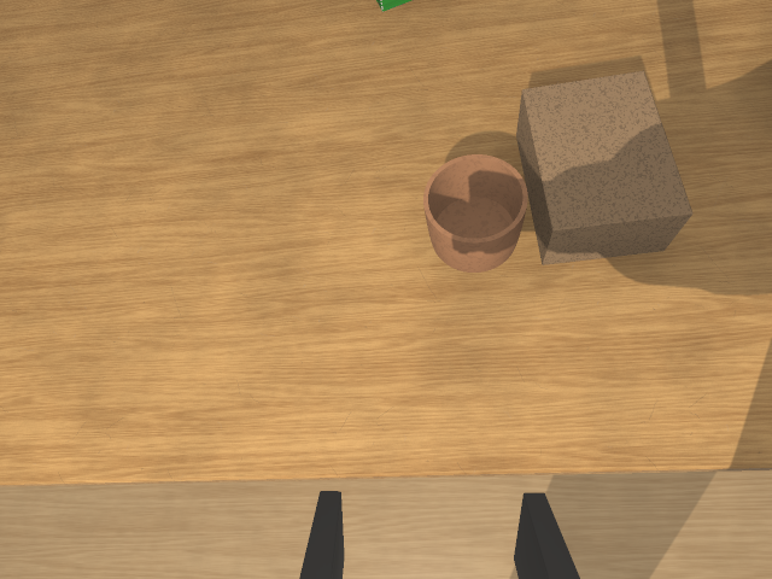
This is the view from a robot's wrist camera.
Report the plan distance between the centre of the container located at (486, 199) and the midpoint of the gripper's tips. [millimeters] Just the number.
184
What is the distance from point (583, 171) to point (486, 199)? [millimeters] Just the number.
73
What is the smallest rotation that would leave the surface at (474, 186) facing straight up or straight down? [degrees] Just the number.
87
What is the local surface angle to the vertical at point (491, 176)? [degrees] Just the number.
1
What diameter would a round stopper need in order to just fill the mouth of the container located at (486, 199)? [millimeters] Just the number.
58
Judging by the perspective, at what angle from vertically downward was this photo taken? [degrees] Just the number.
24
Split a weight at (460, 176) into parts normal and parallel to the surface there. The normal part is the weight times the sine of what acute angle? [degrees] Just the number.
1
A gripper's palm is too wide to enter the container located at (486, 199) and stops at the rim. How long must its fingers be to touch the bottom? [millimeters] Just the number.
43
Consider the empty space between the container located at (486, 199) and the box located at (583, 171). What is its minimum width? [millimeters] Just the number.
10
